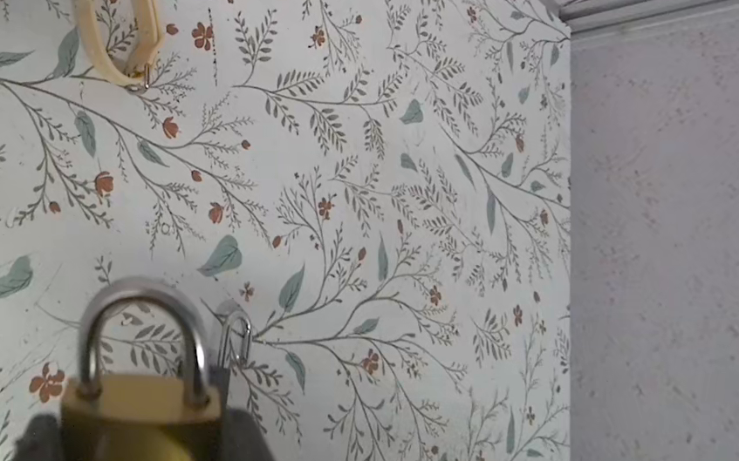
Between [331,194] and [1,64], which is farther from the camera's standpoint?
[331,194]

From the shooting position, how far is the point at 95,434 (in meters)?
0.083

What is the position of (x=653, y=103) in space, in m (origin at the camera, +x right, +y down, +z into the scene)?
(0.283, -0.136, 0.765)

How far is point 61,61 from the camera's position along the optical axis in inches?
10.26

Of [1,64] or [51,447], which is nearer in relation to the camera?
[51,447]

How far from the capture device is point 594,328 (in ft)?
2.454

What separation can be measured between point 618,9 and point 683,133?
0.144 meters

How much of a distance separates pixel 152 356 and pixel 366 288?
185mm

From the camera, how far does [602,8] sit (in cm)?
77.9

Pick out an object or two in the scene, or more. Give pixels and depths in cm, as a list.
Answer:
- cream strap (119,13): 28.8 cm

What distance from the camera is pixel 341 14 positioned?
1.459ft

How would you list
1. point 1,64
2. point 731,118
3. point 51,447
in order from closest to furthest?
point 51,447 → point 1,64 → point 731,118

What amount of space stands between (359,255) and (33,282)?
247 mm

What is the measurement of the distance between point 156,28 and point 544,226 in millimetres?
484

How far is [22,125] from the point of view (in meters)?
0.245

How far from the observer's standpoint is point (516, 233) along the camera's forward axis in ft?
2.088

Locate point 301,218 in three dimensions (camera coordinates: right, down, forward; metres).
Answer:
(-0.045, -0.007, 0.405)

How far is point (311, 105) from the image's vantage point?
1.363ft
